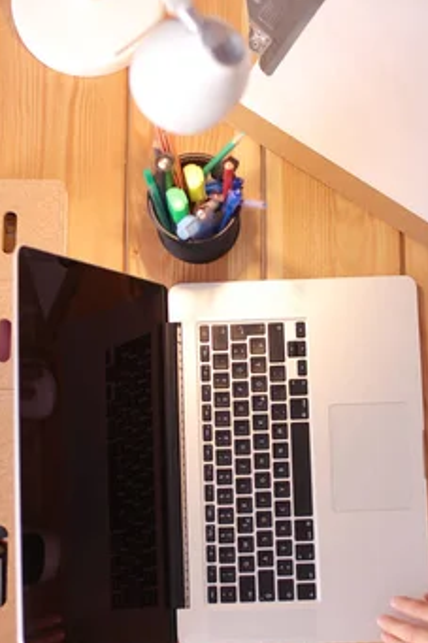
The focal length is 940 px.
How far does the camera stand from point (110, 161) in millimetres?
1134

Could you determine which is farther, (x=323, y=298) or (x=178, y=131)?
(x=323, y=298)

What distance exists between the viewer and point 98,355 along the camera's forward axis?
0.95 metres

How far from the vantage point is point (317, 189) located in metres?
1.11

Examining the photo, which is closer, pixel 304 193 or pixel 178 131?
pixel 178 131

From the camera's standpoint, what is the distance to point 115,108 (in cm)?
114

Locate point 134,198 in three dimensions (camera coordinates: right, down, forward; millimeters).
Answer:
(-93, -145, 1129)

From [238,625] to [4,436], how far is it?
1.09 feet

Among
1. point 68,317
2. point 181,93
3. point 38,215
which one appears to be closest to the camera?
point 181,93

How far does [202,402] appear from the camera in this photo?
3.49 feet

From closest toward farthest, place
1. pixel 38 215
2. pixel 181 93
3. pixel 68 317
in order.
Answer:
pixel 181 93 → pixel 68 317 → pixel 38 215

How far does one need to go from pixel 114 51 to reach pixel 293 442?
0.46m

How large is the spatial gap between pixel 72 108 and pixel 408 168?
40 centimetres

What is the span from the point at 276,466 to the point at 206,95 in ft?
1.54

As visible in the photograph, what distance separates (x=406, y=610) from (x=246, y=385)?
30 cm

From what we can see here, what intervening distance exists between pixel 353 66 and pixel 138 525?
57cm

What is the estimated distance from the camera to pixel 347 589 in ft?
3.38

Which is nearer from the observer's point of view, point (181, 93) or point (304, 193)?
point (181, 93)

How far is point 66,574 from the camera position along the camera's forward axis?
89 centimetres

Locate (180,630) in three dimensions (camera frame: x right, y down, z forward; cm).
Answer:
(-4, 34, 104)

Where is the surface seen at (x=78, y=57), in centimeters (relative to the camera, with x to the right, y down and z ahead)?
(-14, -27, 98)

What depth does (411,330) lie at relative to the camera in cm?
107

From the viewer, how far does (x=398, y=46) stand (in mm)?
1100
